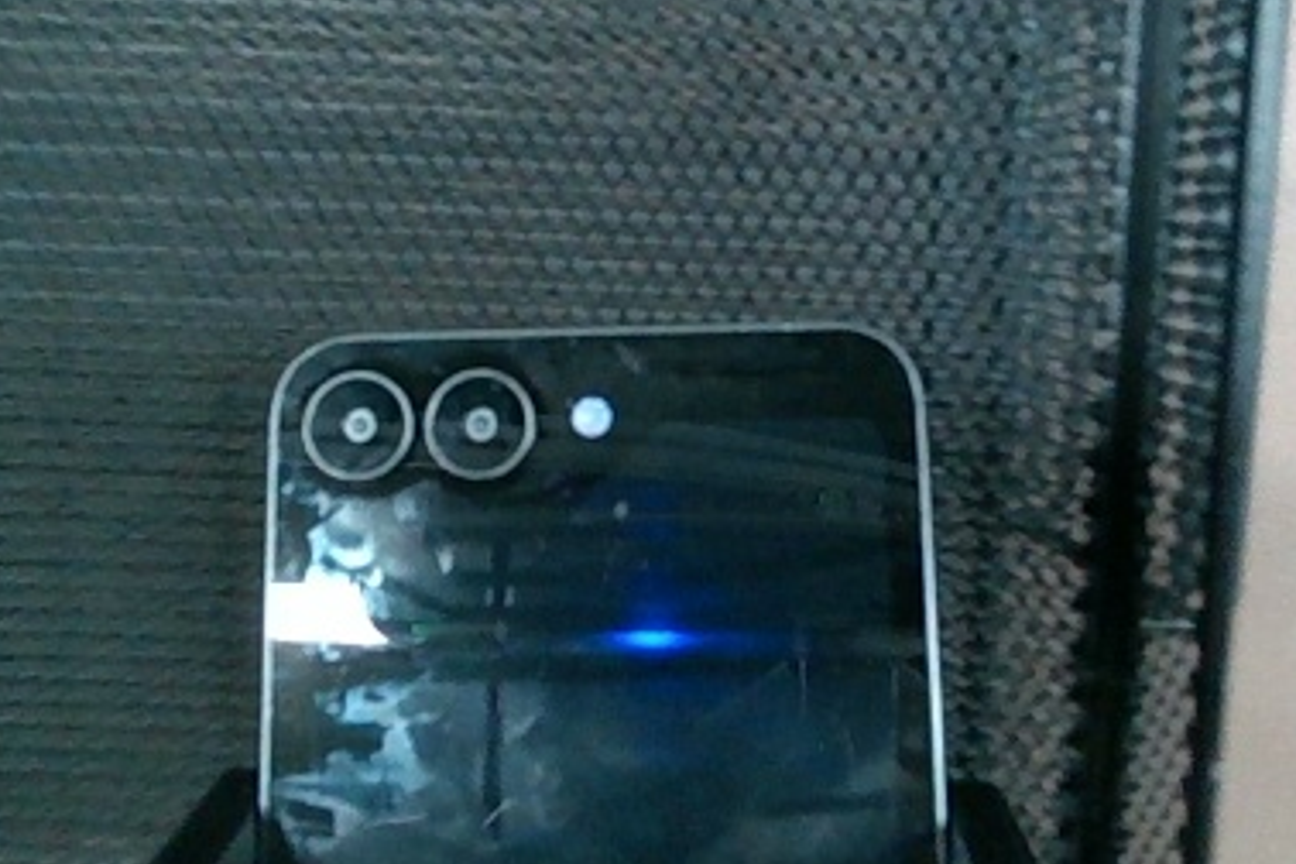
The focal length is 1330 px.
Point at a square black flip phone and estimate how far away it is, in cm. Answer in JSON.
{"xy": [608, 773], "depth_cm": 14.6}
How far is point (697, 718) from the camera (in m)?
0.15
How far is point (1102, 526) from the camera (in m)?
0.17
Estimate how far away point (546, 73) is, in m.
0.28
